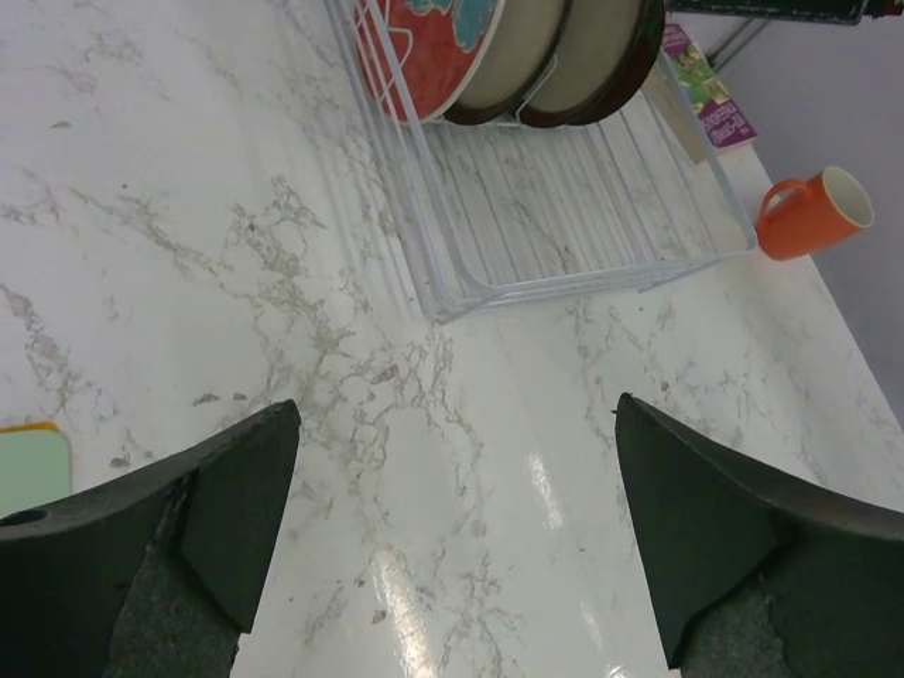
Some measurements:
The red plate at (441, 38): left or right of the hand? Answer: Left
How far must you still advance to be level with the red plate at (441, 38)? Answer: 35.7 cm
